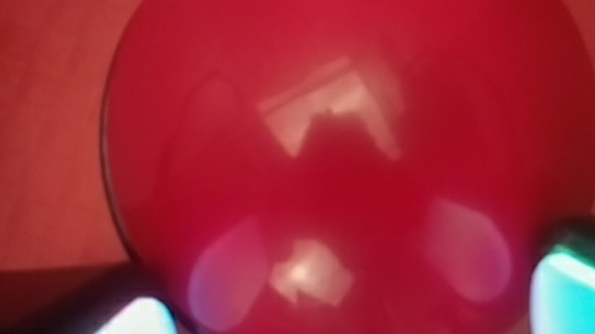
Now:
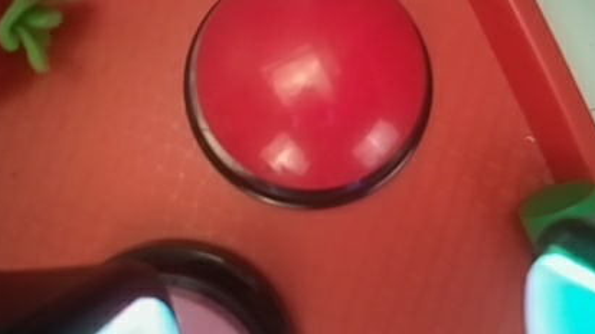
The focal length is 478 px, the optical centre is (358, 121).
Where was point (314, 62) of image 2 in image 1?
[377, 92]
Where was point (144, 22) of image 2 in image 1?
[45, 30]
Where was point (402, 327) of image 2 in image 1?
out of view
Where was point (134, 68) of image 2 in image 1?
[26, 113]
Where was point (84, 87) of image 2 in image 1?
out of view
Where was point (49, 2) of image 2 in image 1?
out of view
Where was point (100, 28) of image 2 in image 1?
out of view
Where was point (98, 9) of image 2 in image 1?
out of view
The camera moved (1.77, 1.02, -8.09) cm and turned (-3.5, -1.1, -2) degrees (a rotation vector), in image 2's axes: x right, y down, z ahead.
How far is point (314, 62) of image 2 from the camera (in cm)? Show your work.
Match in image 1: (377, 92)
Lens distortion: small
With the camera's turn undone = (377, 92) rotated by (3.5, 1.1, 2) degrees = (388, 63)
Parallax in x = 388 − 314 = 74 px
Pixels from centre = 388 − 358 = 30 px
Depth = (focal length × move right − pixels from centre × move ahead) / parallax = (478 × 1.77 − 30 × (-8.09)) / 74 = (846.06 − (-242.7)) / 74 = 1088.76 / 74 = 14.7 cm
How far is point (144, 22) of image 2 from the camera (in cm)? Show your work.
Match in image 1: (45, 30)
Lens distortion: too large to triangulate
Estimated depth ≈ 17.8 cm
